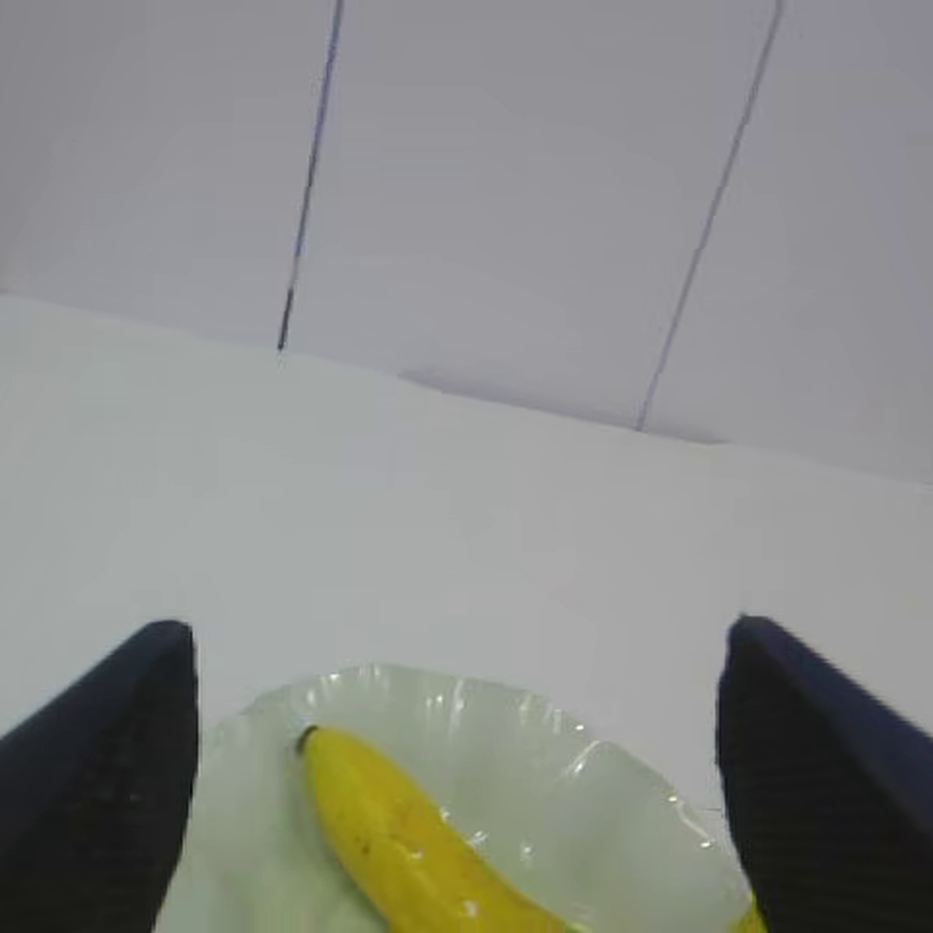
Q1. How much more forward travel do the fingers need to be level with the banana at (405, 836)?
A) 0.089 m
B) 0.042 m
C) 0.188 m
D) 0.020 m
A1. C)

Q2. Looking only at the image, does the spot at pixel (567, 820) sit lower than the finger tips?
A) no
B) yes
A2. B)

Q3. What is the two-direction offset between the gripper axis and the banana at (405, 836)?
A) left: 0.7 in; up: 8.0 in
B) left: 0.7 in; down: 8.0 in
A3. B)

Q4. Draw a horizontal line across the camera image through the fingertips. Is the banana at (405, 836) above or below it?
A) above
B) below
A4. B)

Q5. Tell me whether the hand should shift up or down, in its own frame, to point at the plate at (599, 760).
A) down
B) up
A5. A)

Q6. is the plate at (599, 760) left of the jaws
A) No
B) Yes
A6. A)

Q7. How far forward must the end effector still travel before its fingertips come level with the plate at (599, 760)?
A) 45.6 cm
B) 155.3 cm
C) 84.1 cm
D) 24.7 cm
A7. D)

